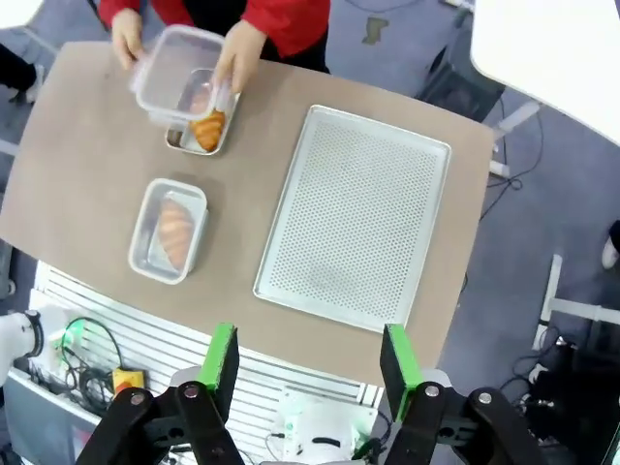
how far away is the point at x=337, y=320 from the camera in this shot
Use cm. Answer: 66.9
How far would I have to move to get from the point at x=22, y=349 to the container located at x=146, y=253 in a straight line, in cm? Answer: 45.1
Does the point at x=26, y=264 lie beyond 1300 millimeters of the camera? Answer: Yes
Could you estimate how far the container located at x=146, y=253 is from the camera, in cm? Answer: 68.1
